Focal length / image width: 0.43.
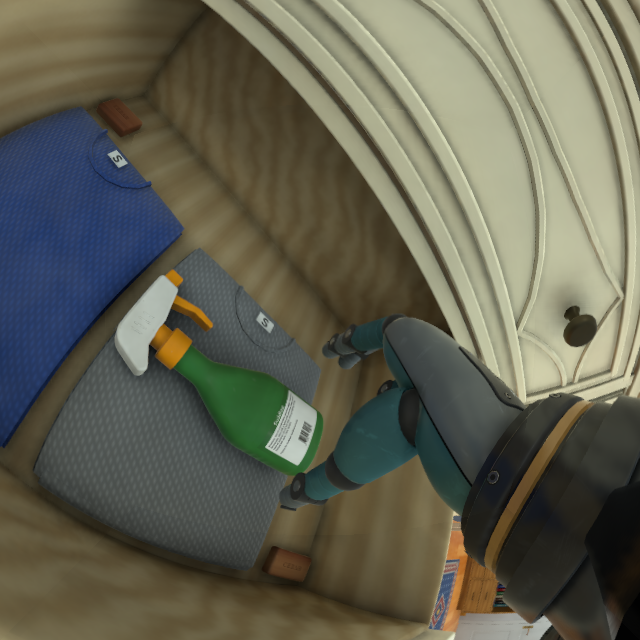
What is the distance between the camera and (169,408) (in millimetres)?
212

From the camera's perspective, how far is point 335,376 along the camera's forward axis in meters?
0.45

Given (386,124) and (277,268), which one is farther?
(277,268)

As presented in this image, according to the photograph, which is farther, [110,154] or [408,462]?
[408,462]

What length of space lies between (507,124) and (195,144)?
0.40 metres

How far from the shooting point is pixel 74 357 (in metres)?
0.17

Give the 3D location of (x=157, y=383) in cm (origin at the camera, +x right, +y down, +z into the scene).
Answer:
(-14.5, 5.7, 21.1)

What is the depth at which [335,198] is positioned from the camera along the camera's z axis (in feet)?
1.12

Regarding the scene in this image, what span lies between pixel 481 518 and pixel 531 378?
27.4cm

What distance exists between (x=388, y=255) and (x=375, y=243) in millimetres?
26

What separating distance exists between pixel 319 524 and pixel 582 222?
0.45m

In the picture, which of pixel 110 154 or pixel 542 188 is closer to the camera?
pixel 542 188

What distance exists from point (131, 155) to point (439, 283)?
0.39m

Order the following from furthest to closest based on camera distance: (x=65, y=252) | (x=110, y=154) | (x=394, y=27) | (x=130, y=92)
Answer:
(x=130, y=92)
(x=110, y=154)
(x=65, y=252)
(x=394, y=27)

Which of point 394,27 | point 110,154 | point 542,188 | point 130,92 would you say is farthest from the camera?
point 130,92

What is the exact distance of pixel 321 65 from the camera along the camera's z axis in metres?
0.11

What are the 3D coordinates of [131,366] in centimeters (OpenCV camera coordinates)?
(-15.1, 3.7, 18.2)

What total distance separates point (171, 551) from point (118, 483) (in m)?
0.08

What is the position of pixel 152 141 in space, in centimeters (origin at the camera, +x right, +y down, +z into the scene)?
(-23.4, -24.9, 27.6)

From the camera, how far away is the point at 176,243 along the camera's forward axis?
28.5 centimetres

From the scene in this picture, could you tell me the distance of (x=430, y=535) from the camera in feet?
0.74

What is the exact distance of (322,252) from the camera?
0.41 meters

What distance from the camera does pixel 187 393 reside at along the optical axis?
23.1 cm
